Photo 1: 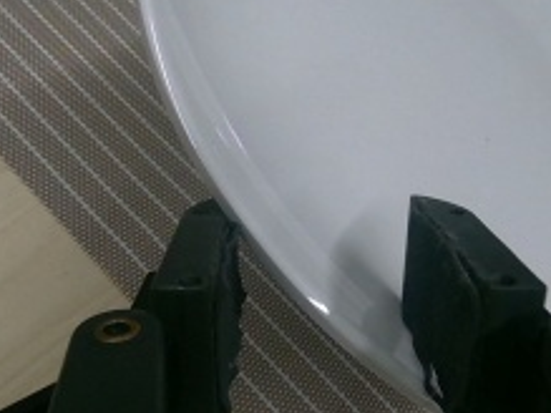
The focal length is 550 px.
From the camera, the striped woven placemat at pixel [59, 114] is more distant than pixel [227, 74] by 4.8 inches.
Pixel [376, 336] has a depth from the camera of 3.7 inches.
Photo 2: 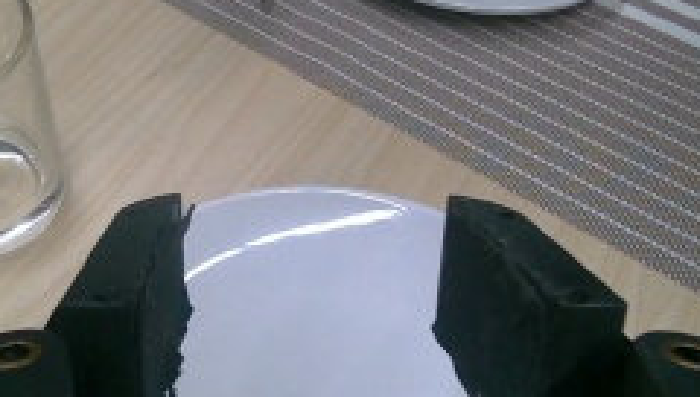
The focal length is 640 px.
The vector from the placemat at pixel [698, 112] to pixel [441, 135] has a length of 5.2 inches.
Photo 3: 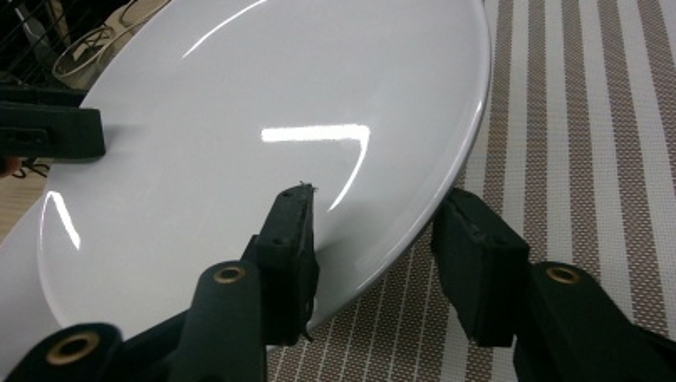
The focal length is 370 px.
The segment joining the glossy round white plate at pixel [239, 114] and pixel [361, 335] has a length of 5.3 inches.
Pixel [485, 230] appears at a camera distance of 2.9 inches.
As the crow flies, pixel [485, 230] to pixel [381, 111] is 2.5 inches.
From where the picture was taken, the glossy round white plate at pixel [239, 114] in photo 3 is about 6.8 inches away.
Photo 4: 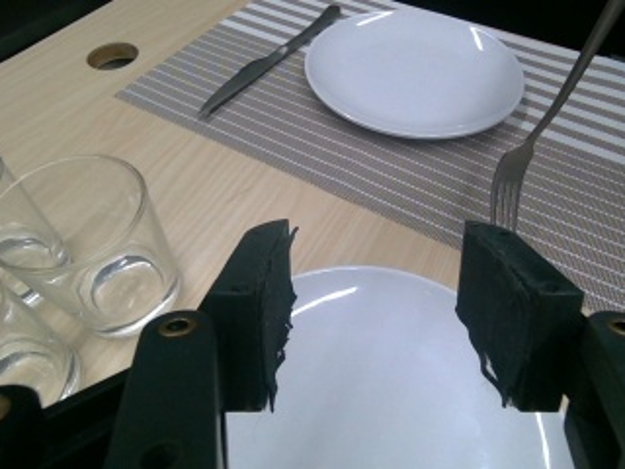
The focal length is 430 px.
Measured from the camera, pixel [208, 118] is 14.9 inches away.
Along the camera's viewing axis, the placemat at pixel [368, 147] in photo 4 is 13.8 inches out.
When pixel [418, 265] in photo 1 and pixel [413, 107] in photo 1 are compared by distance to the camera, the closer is pixel [418, 265] in photo 1.
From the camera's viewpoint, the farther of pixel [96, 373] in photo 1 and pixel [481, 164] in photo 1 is pixel [481, 164] in photo 1.
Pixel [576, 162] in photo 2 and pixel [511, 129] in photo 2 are 1.2 inches apart.
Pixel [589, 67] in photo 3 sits 9.4 inches from the camera.
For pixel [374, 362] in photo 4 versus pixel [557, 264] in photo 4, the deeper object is pixel [557, 264] in photo 4.
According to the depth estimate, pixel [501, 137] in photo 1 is 6.9 inches from the camera.
